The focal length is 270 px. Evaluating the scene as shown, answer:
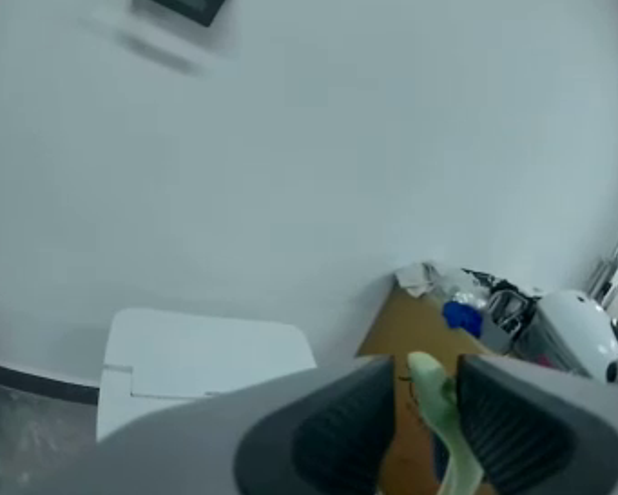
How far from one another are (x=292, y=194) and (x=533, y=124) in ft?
3.046

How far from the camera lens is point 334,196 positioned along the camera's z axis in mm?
681

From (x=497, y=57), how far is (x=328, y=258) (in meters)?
0.797

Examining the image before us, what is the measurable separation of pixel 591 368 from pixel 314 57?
98.3cm

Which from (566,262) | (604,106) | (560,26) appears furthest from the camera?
(566,262)

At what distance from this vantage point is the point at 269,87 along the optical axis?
0.523 meters

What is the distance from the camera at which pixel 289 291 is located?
2.576ft

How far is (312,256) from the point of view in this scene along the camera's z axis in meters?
0.751

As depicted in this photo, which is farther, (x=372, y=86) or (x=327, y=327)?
(x=327, y=327)

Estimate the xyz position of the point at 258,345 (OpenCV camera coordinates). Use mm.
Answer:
(-115, 207, 608)

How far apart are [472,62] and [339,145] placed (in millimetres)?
461

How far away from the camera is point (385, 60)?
1.747 ft

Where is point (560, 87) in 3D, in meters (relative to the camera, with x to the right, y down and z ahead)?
(0.958, -0.667, 0.663)

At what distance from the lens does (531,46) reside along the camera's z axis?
1.823ft

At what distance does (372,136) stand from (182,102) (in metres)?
0.416

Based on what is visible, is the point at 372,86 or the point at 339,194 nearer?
the point at 372,86

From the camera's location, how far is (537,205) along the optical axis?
97.3cm

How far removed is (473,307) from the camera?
27.49 inches

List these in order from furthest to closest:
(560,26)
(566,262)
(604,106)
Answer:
(566,262)
(604,106)
(560,26)

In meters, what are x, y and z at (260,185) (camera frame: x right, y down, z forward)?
(-0.111, -0.133, 0.622)

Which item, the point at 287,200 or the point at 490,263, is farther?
the point at 490,263

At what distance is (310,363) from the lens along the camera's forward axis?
0.609m

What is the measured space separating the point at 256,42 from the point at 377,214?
0.508 m
